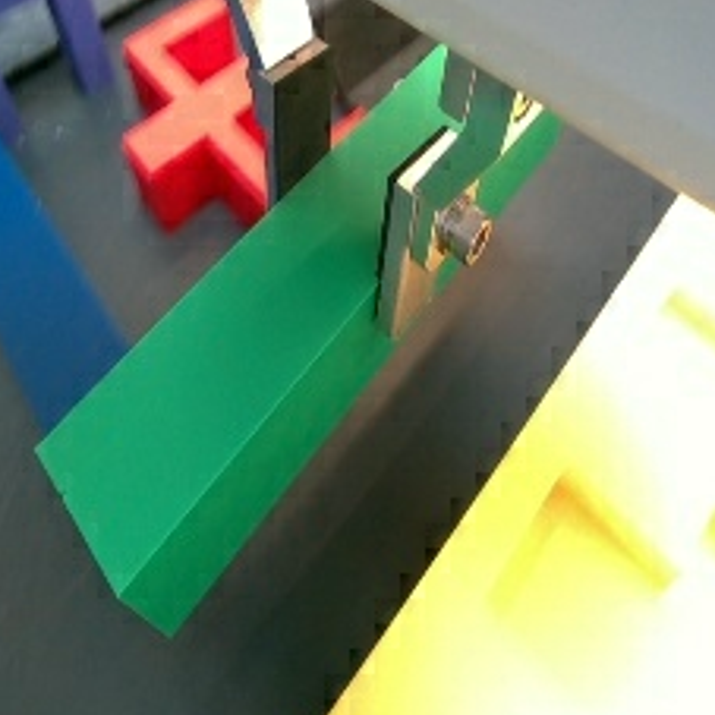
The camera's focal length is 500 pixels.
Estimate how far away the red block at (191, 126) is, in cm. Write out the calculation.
Physical span ≈ 11.1 cm
Edges: (182, 6), (198, 210)
Span in the image = sqrt((198 - 182)^2 + (210 - 6)^2) = 205 px
Distance from the camera = focal length * physical span / span in the image = 500 * 11.1 / 205 = 27.1 cm
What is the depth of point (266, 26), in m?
0.124
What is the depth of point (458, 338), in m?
0.226
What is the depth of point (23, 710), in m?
0.165
